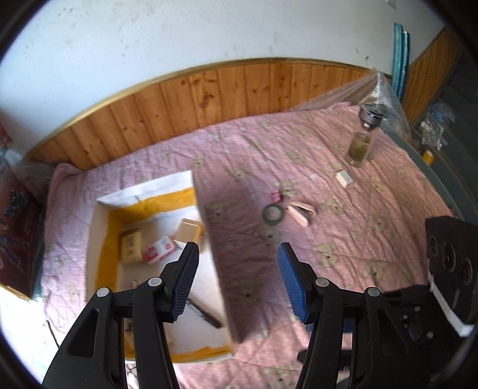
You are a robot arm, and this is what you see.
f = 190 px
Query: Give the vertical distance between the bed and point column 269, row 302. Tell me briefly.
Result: It's 0.0 centimeters up.
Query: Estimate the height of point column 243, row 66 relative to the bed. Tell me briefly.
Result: Its height is 20.4 centimeters.
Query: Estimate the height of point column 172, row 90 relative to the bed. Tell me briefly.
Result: Its height is 17.1 centimeters.
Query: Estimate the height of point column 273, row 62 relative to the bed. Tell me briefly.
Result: It's 21.0 centimeters up.
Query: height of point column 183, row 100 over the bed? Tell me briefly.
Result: It's 12.6 centimeters up.
